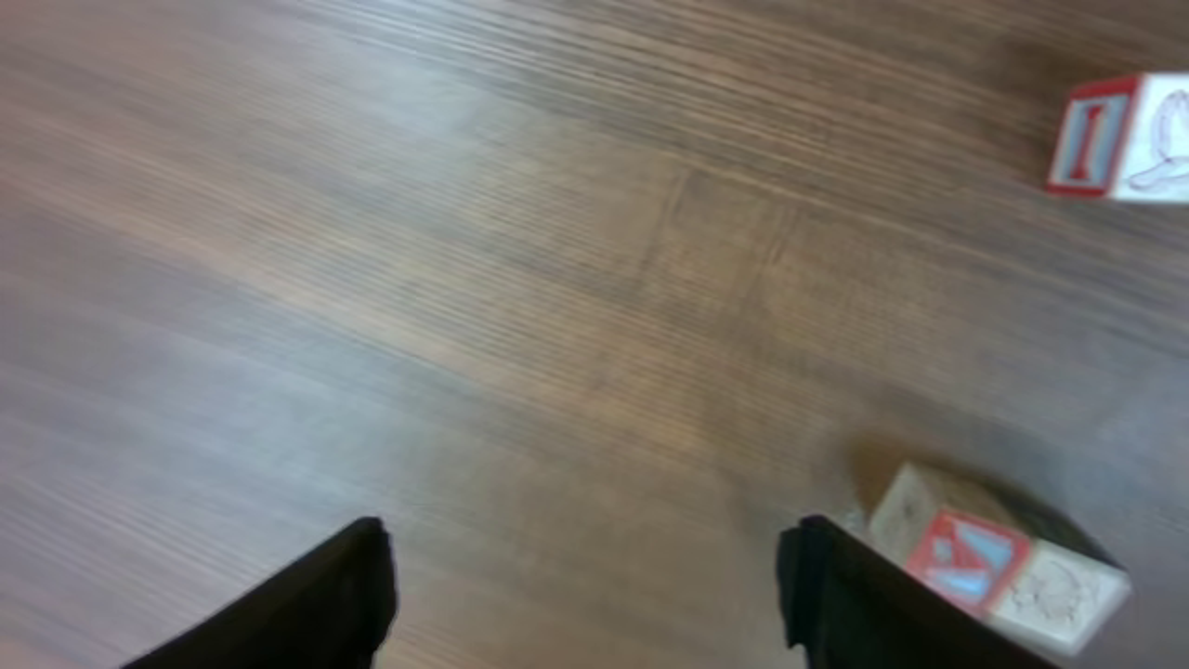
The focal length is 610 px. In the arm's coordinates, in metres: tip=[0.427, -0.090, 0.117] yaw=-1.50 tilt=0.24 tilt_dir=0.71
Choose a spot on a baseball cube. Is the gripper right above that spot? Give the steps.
Baseball cube: pixel (1121, 157)
Spot straight below the gripper: (644, 342)
Error right in the picture: about 0.121 m
Error up in the picture: about 0.063 m
Picture right, in the arm's axes = (cos(yaw), sin(yaw)) = (cos(-1.50), sin(-1.50)) = (0.071, -0.997)
Picture up, in the arm's axes = (-sin(yaw), cos(yaw)) = (0.997, 0.071)
Move = error right * picture right + error up * picture up = 0.121 * (0.071, -0.997) + 0.063 * (0.997, 0.071) = (0.071, -0.116) m
Goal = tip + move = (0.427, -0.090) + (0.071, -0.116) = (0.498, -0.206) m
Length of the move = sqrt(0.071^2 + (-0.116)^2) = 0.136 m
Lined up (within 0.02 m)? 0.136 >= 0.02, so no
